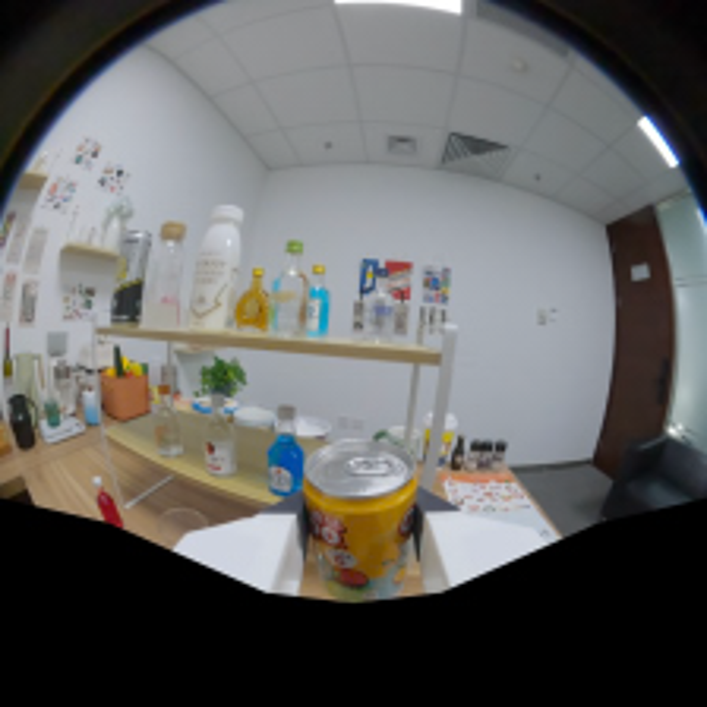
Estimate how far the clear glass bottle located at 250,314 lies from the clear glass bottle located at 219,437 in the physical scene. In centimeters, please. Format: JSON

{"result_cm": 18.1}

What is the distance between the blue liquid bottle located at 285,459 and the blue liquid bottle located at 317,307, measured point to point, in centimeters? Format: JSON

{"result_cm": 19.1}

